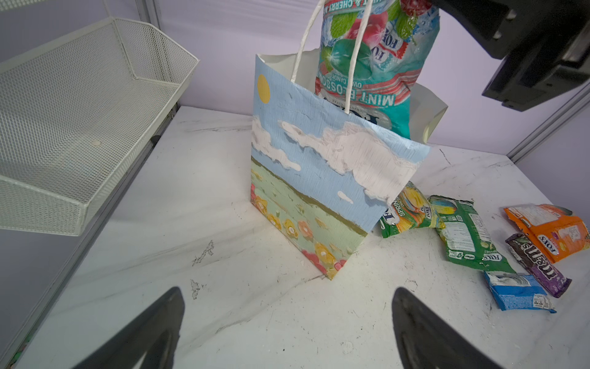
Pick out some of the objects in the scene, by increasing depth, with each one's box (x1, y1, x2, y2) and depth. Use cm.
painted paper gift bag: [251, 2, 429, 279]; 24.7 cm
blue snack packet: [484, 272, 557, 313]; 37.7 cm
green snack bag: [429, 196, 515, 273]; 42.3 cm
green snack bag: [380, 182, 445, 238]; 44.0 cm

